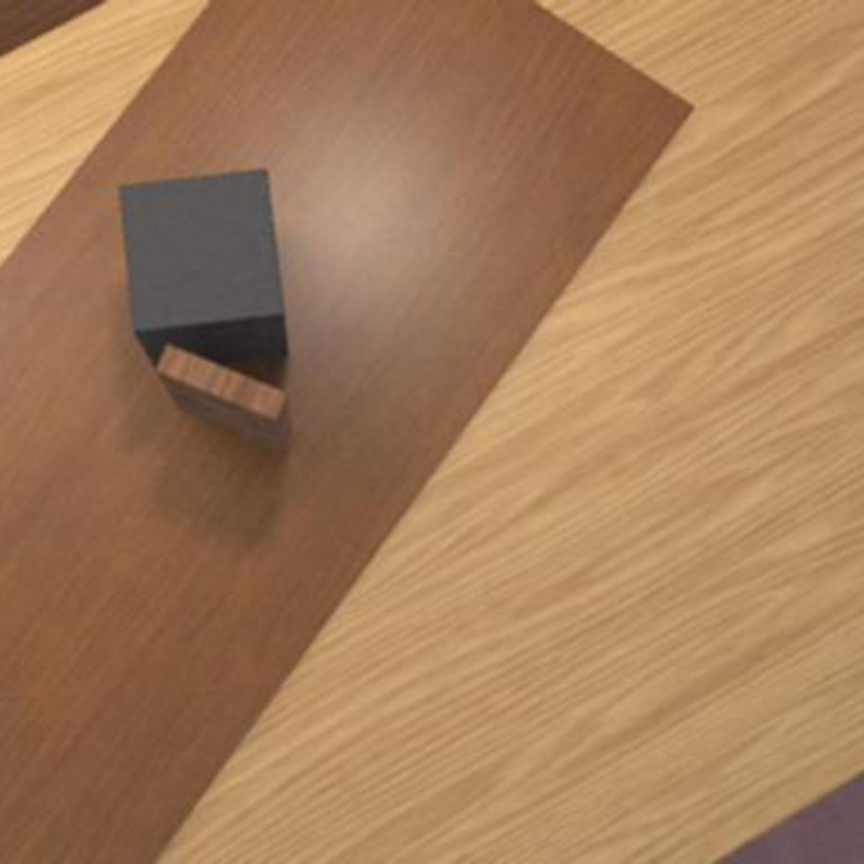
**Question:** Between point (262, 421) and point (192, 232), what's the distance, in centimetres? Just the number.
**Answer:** 10.6

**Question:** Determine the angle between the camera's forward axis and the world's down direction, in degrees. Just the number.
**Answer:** 11

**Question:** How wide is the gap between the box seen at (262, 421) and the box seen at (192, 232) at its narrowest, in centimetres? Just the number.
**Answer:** 1.2

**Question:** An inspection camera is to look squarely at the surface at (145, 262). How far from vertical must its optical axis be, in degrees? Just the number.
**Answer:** 0

